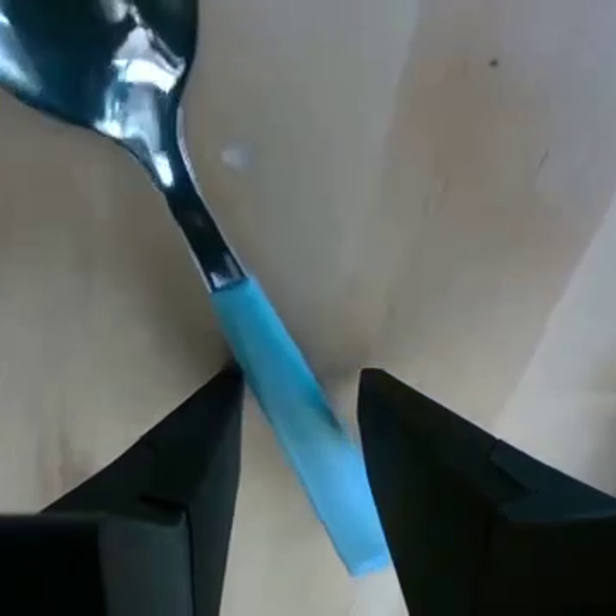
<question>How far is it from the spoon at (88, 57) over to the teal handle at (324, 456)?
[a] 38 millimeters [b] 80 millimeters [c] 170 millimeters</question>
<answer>[b] 80 millimeters</answer>
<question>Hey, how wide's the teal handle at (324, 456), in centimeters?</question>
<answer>1.2 centimeters</answer>
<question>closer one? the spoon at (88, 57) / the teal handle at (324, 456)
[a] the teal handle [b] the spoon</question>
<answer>[b] the spoon</answer>
